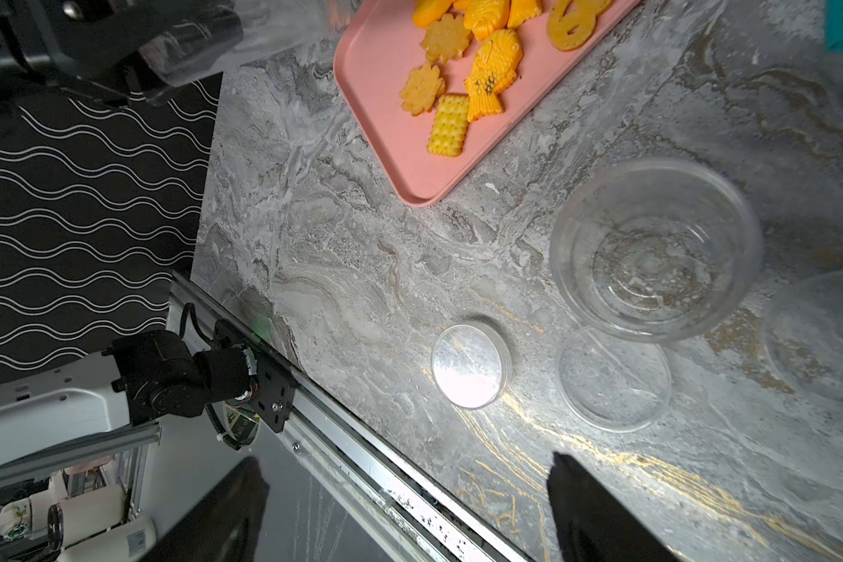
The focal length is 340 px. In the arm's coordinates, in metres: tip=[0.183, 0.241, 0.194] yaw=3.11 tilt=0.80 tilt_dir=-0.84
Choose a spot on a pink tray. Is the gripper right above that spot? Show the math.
Pink tray: pixel (378, 52)
Spot straight below the gripper: (561, 377)
Gap right in the picture ≈ -0.168 m
Gap up in the picture ≈ 0.292 m
Picture right, in the arm's axes = (cos(yaw), sin(yaw)) = (cos(3.11), sin(3.11)) = (-1.000, 0.032)
Picture up, in the arm's axes = (-sin(yaw), cos(yaw)) = (-0.032, -1.000)
Move = gap right × picture right + gap up × picture up = -0.168 × (-1.000, 0.032) + 0.292 × (-0.032, -1.000) = (0.159, -0.297) m
New position = tip + move = (0.183, 0.241) + (0.159, -0.297) = (0.342, -0.056) m
Length of the move = √(0.159² + (-0.297)²) = 0.337 m
Lined up (within 0.02 m)? 0.337 ≥ 0.02, so no
